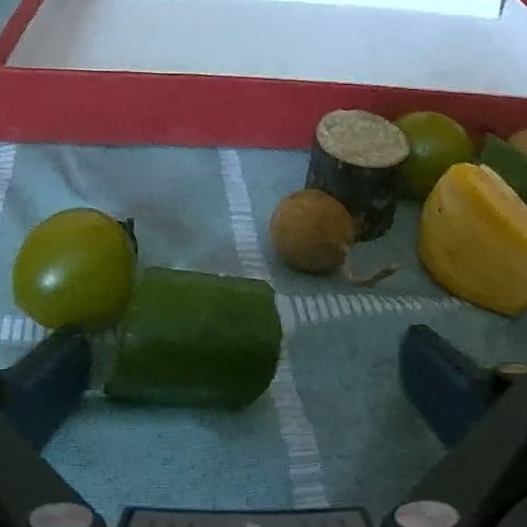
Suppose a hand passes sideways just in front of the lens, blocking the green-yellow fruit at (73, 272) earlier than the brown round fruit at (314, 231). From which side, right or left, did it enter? left
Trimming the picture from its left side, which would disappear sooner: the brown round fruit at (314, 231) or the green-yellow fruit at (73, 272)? the green-yellow fruit
